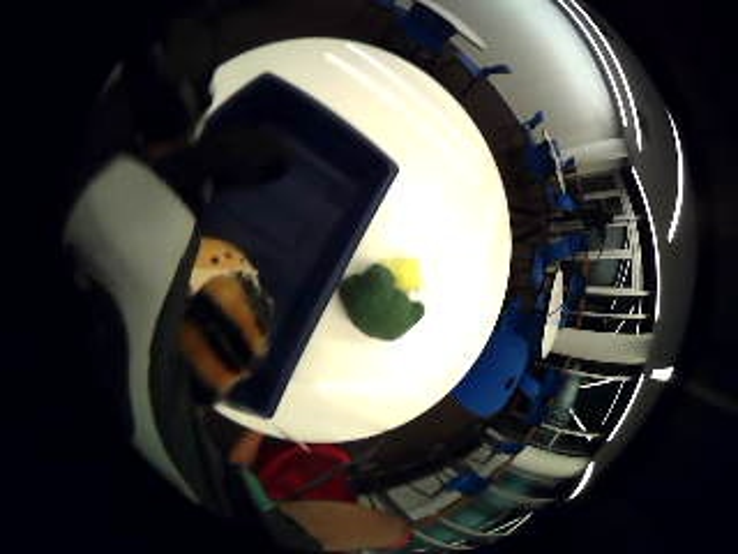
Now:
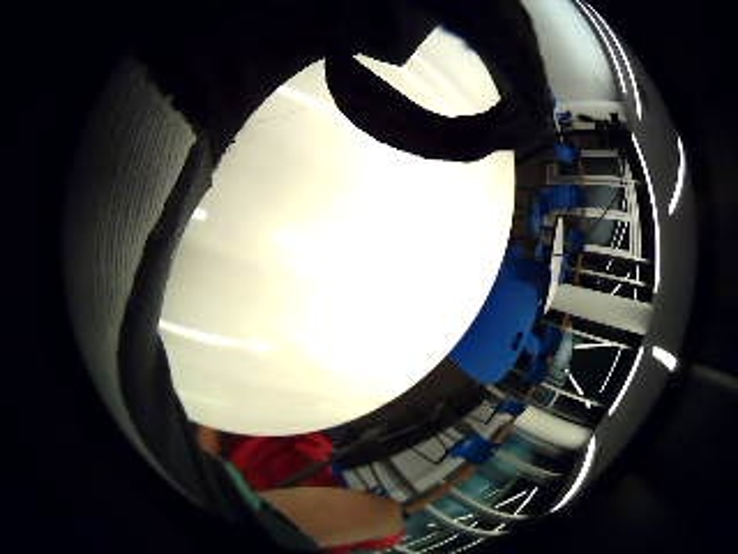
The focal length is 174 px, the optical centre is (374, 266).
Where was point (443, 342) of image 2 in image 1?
[448, 380]
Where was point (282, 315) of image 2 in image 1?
[369, 362]
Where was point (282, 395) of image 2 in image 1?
[354, 409]
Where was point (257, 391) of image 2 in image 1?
[341, 406]
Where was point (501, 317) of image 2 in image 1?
[496, 362]
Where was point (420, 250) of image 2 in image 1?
[439, 326]
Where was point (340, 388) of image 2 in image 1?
[384, 406]
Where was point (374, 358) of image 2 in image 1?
[406, 388]
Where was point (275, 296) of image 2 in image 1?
[369, 353]
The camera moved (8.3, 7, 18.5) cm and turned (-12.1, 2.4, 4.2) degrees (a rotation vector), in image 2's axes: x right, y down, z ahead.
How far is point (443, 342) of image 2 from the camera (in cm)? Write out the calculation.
In image 1: (448, 380)
Lens distortion: too large to triangulate
Depth ≈ 34.0 cm
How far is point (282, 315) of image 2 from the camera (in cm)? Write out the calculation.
In image 1: (369, 362)
Lens distortion: too large to triangulate
Depth ≈ 16.3 cm
